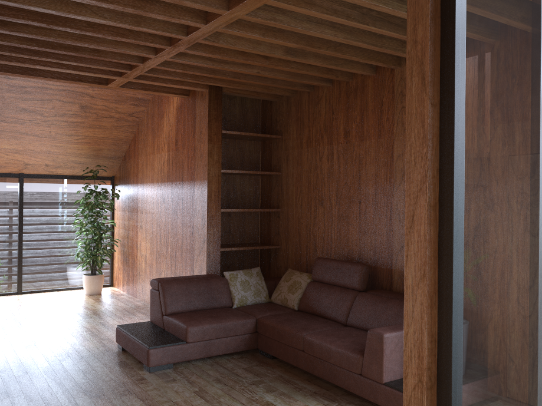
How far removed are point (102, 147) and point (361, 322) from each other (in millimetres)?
4420

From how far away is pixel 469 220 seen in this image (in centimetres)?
166

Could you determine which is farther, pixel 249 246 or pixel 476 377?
pixel 249 246

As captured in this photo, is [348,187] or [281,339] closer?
[281,339]

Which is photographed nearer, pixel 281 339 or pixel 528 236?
pixel 528 236

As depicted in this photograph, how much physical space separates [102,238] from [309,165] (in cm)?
331

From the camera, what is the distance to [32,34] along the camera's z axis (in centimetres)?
338

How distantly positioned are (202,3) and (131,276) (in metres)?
4.69

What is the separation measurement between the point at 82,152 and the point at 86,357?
3368 millimetres

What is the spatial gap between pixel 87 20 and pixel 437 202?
93.0 inches

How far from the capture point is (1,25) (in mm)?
3288

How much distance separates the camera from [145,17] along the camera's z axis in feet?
10.5

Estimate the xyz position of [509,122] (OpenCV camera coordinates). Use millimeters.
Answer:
(717, -243, 1549)

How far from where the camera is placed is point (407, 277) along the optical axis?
178cm

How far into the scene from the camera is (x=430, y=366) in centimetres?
172

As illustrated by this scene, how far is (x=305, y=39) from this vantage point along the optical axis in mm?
3517

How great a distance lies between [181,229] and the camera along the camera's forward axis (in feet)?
17.9

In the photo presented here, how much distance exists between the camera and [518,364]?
1524mm

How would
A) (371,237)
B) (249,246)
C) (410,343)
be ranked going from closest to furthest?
(410,343), (371,237), (249,246)

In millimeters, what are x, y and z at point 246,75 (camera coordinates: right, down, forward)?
(-215, -1111, 4557)

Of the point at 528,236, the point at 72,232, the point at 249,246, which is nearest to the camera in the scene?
the point at 528,236

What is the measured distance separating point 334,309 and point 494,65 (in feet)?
9.23

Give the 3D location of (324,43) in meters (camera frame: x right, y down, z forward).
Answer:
(0.37, -1.10, 3.60)
